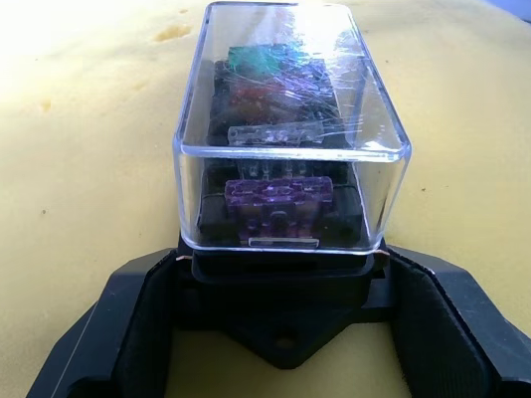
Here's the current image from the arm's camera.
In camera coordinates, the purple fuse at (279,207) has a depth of 7.4 centimetres.
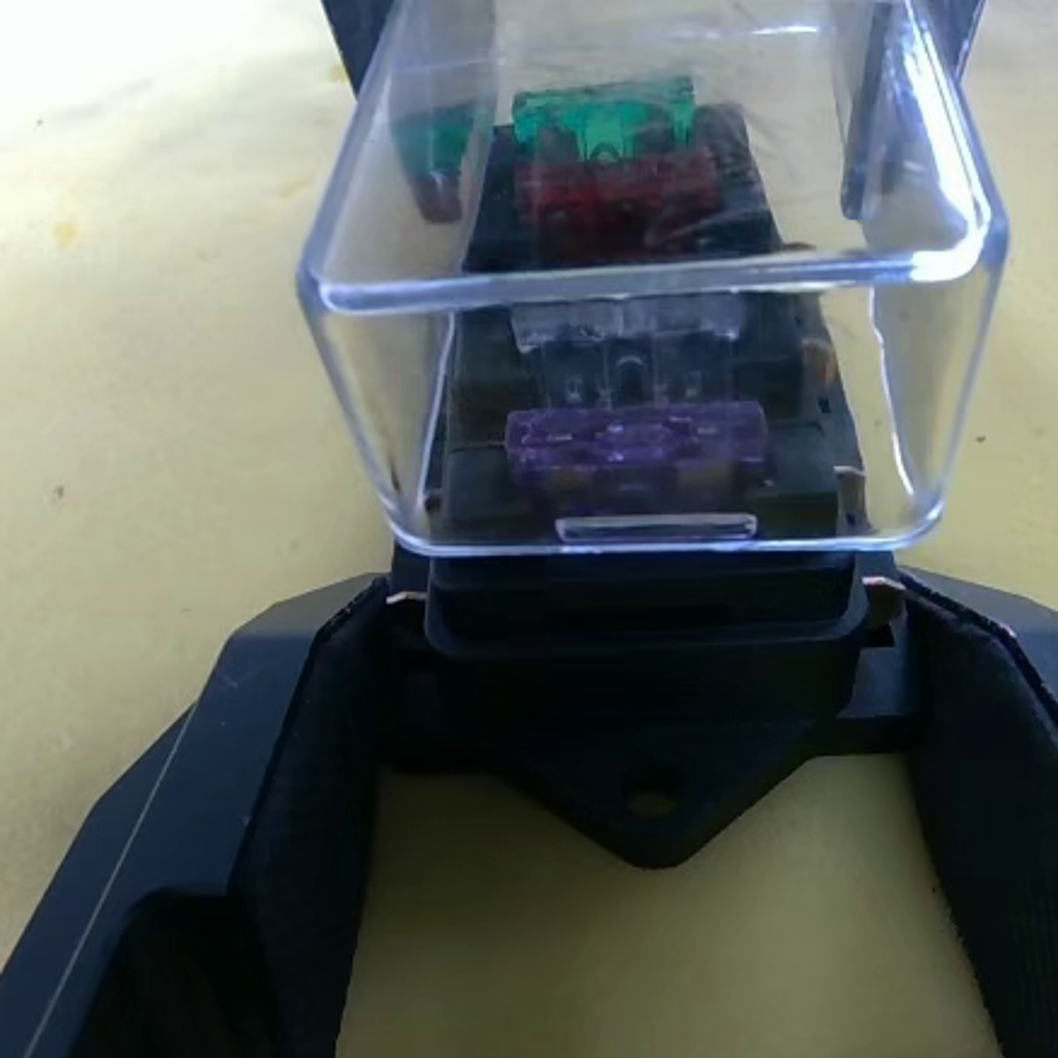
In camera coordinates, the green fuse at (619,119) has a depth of 8.7 centimetres.
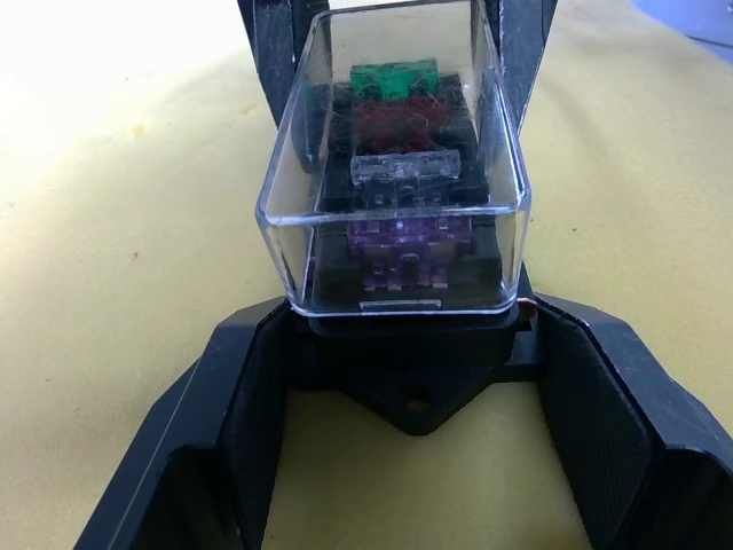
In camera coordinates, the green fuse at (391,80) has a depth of 10.1 centimetres.
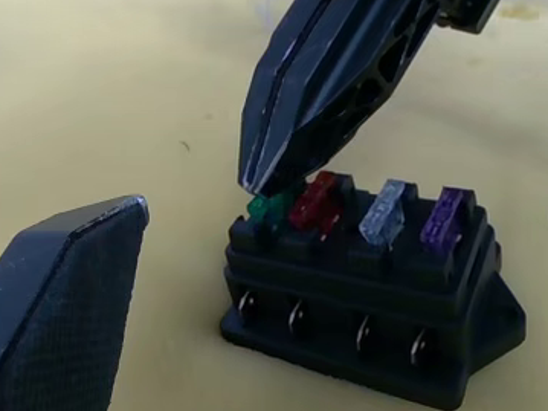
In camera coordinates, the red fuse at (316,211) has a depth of 14.6 centimetres.
